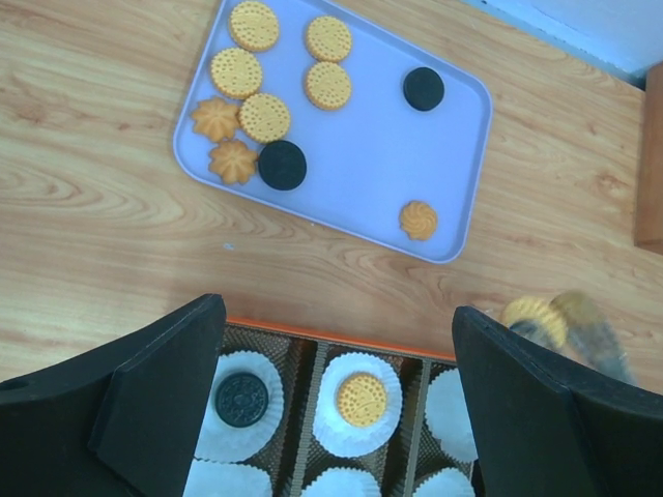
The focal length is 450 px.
[request] Does the golden cookie near (237, 72) fit in 62 millimetres of space side to side? Reply YES or NO.
[reply] YES
[request] What's the z-distance of the lilac tray near (393, 154) from the camera in mm?
[reply] 470 millimetres
[request] In three-dimensional space, how far apart are the lilac tray near (393, 154) and the golden cookie near (237, 72) in mm?
[reply] 173 millimetres
